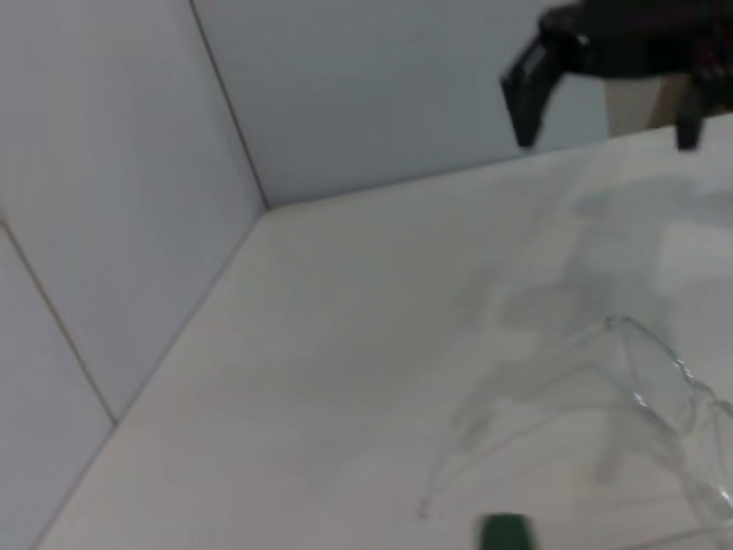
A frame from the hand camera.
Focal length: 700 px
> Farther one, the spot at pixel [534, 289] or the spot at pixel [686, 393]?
The more distant is the spot at pixel [534, 289].
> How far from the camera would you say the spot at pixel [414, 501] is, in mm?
Estimated at 358 mm.
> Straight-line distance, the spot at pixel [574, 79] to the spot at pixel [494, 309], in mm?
That's roughly 335 mm.
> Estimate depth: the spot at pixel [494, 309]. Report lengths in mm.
Depth: 496 mm.
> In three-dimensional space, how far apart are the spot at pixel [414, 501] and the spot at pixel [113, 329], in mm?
Roughly 264 mm in a straight line.
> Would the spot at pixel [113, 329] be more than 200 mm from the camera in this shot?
Yes
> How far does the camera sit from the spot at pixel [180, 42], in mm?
685 mm from the camera.
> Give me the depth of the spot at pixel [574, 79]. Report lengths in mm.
713 mm or so.
